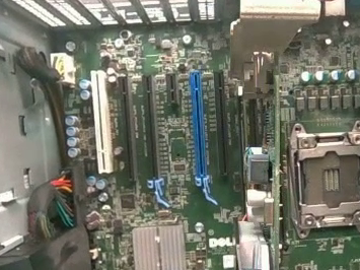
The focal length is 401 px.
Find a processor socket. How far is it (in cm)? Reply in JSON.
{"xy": [329, 178], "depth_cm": 35.8}
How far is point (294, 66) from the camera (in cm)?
35.3
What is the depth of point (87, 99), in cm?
34.0
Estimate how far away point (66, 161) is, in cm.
34.4
